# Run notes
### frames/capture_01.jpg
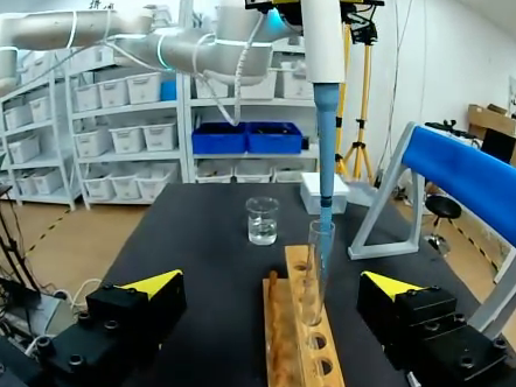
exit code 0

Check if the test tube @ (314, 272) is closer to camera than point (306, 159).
Yes
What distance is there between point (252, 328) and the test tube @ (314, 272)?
17.6 cm
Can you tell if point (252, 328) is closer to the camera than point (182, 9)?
Yes
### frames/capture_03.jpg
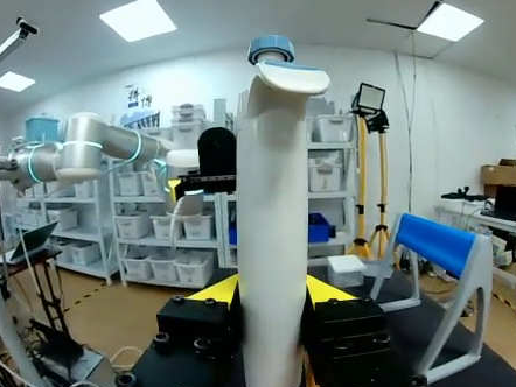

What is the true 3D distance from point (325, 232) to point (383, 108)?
159.7 cm
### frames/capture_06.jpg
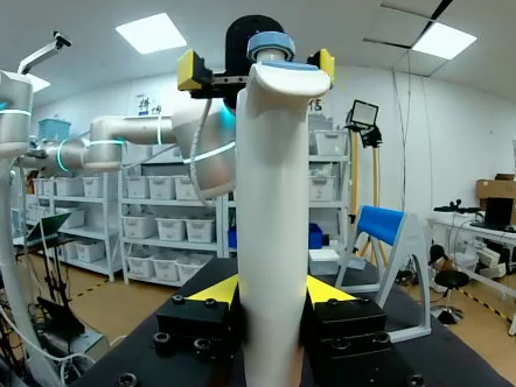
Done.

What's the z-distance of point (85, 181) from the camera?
241.8 cm
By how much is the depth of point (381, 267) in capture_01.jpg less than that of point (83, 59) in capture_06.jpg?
176.1 cm
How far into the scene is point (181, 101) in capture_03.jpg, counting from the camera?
262.1 cm
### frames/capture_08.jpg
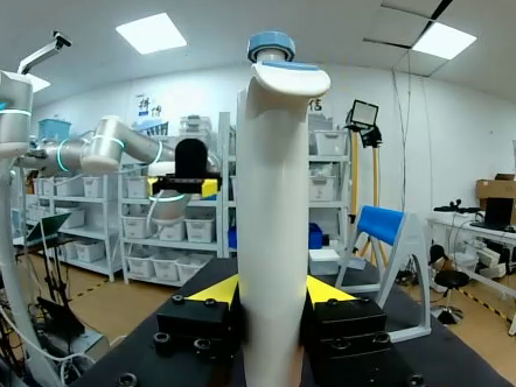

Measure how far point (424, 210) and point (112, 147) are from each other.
313.9 cm
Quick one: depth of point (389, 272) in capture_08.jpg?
37.7 cm
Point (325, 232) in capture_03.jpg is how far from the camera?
200.7 cm
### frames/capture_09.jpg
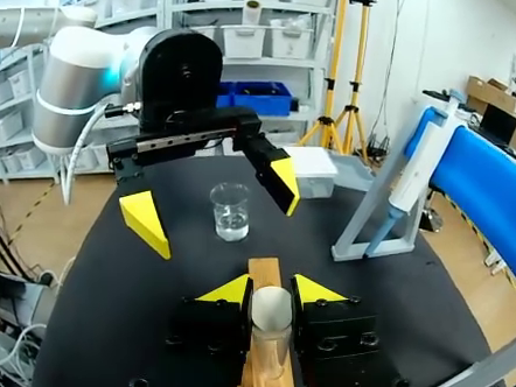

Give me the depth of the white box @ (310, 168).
51.2 cm
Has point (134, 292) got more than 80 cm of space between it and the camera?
No
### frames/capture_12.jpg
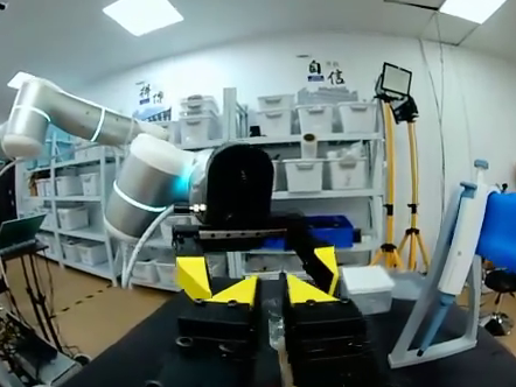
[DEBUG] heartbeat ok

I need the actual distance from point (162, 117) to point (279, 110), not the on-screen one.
147.9 cm
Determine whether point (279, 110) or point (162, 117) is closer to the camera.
Point (279, 110)
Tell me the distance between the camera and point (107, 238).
217.8 cm
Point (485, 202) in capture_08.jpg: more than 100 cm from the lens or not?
Yes
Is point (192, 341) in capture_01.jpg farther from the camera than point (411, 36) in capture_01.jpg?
No
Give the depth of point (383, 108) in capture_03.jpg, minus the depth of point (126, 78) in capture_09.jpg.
219.3 cm
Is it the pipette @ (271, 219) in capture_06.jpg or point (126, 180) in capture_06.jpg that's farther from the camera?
Point (126, 180) in capture_06.jpg
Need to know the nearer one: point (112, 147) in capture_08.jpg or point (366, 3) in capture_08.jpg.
Point (112, 147) in capture_08.jpg
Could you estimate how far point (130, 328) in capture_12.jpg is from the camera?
148.1 cm
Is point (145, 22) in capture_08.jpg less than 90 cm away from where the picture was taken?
No
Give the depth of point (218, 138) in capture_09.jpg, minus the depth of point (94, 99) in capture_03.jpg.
-250.0 cm
